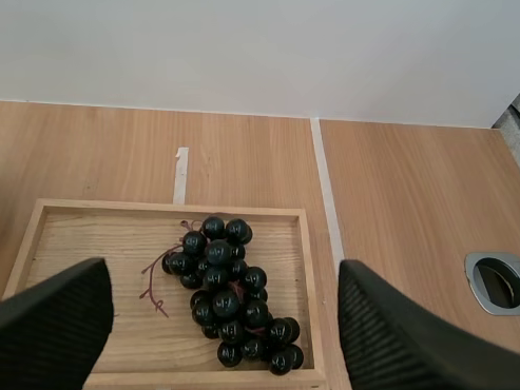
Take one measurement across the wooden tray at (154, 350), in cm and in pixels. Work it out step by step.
Actual span ≈ 15.9 cm
Edges: (162, 386), (168, 204)
Span in the image = √((168 − 162)² + (386 − 204)²) = 182 px
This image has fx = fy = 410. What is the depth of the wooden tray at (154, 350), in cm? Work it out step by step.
Distance from the camera = focal length × actual span / span in the image = 410 × 15.9 / 182 = 35.8 cm
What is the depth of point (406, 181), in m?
0.49
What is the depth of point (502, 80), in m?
0.51
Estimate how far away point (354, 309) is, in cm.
9.9
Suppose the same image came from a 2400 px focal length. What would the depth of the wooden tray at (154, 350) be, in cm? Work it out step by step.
Distance from the camera = focal length × actual span / span in the image = 2400 × 15.9 / 182 = 209.7 cm
